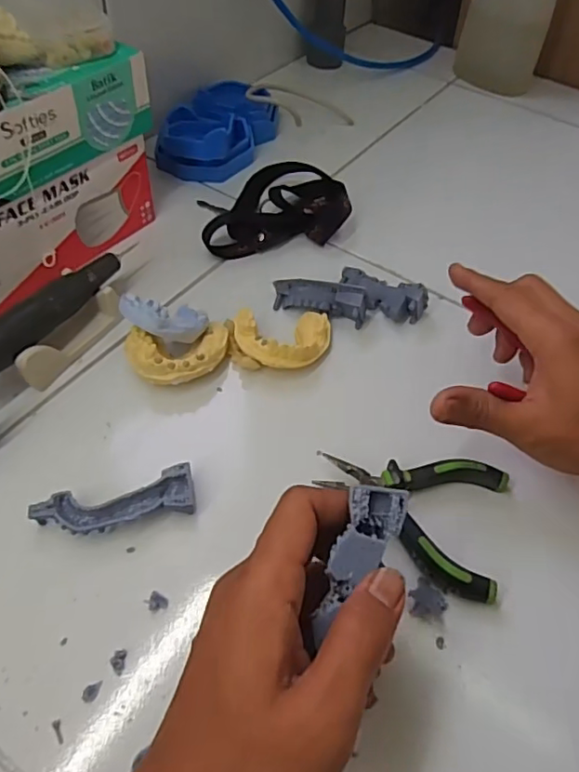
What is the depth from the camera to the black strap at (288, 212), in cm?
53.5
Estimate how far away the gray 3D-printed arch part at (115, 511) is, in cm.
32.8
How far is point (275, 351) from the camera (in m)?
0.409
